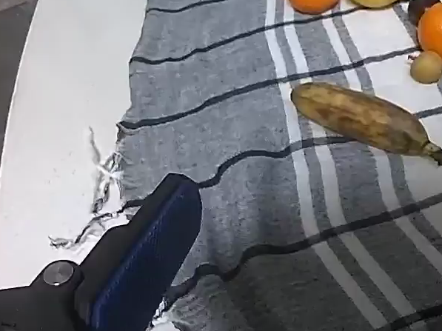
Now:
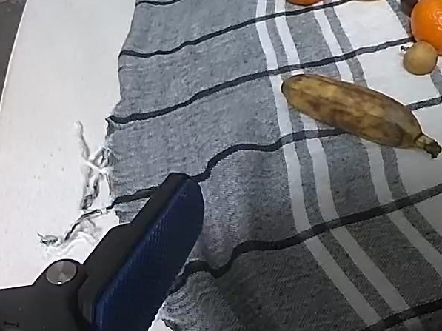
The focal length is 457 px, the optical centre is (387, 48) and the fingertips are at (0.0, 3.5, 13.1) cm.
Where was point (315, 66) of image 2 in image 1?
[324, 74]
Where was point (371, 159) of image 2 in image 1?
[378, 166]
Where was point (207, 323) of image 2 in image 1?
[216, 326]
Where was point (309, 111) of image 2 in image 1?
[318, 119]
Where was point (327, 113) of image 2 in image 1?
[335, 121]
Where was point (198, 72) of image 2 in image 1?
[208, 80]
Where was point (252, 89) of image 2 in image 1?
[262, 97]
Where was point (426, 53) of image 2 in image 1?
[433, 62]
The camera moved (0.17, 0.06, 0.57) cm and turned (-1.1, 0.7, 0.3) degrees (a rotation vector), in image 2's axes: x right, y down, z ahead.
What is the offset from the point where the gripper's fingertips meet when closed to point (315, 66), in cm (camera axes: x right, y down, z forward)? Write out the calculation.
Match in image 1: (324, 74)
Lens distortion: small
With the camera's turn undone = (324, 74) rotated by (1.1, -0.7, -0.3) degrees = (318, 66)
Parallax in x = 318 - 315 = 3 px, too small to triangulate
Depth by eye ≈ 32.1 cm
Right of the camera = (x - centre x) * depth / focal length = (315 - 387) * 32.1 / 457 = -5.1 cm
Down from the camera = (y - centre y) * depth / focal length = (66 - 48) * 32.1 / 457 = 1.3 cm
From the fingertips = (right, down, depth) - fingertips = (-5.1, 1.3, 32.1) - (0.0, 3.5, 13.1) = (-5.1, -2.2, 19.0) cm
If I closed now, would that point be between the fingertips? no
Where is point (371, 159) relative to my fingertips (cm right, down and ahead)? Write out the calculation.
Match in image 1: (378, 166)
Lens distortion: small
With the camera's turn undone = (378, 166) rotated by (1.1, -0.7, -0.3) degrees = (373, 157)
Parallax in x = 373 - 371 = 2 px, too small to triangulate
Depth by eye ≈ 26.2 cm
Right of the camera = (x - centre x) * depth / focal length = (371 - 387) * 26.2 / 457 = -0.9 cm
Down from the camera = (y - centre y) * depth / focal length = (159 - 48) * 26.2 / 457 = 6.4 cm
From the fingertips = (right, down, depth) - fingertips = (-0.9, 6.4, 26.2) - (0.0, 3.5, 13.1) = (-0.9, 2.9, 13.1) cm
If I closed now, would that point be between the fingertips? no
